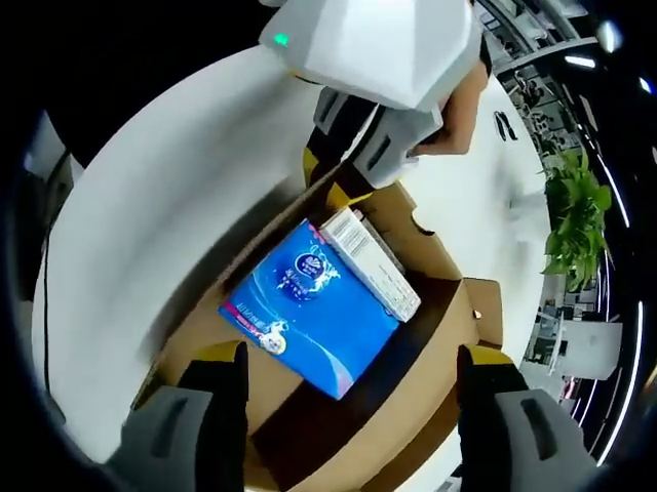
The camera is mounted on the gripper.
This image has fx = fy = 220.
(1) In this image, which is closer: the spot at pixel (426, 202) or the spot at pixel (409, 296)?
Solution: The spot at pixel (409, 296)
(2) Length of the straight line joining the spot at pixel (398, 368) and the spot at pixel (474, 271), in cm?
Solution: 29.1 centimeters
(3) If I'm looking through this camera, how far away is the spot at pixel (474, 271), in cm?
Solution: 36.2 centimeters
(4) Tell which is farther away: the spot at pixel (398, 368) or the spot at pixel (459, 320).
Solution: The spot at pixel (459, 320)
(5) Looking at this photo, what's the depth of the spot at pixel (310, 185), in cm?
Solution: 18.4 centimeters
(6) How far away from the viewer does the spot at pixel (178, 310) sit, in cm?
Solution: 15.9 centimeters
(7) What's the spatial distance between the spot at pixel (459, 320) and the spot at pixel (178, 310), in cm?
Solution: 28.8 centimeters
